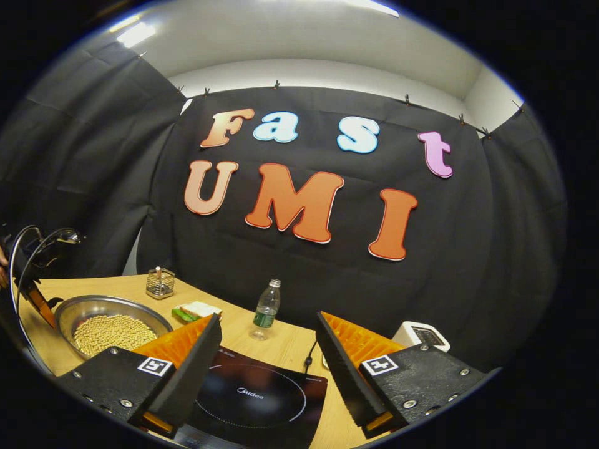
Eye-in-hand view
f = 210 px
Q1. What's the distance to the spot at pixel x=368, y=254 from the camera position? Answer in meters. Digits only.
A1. 0.671

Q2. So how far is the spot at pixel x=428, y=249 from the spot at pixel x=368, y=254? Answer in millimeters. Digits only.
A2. 247

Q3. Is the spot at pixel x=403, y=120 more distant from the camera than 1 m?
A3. no

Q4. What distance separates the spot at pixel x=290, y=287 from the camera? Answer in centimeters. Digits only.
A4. 70.8

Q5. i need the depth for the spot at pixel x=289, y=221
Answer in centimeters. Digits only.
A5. 71.2

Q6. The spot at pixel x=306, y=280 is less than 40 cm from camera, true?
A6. no

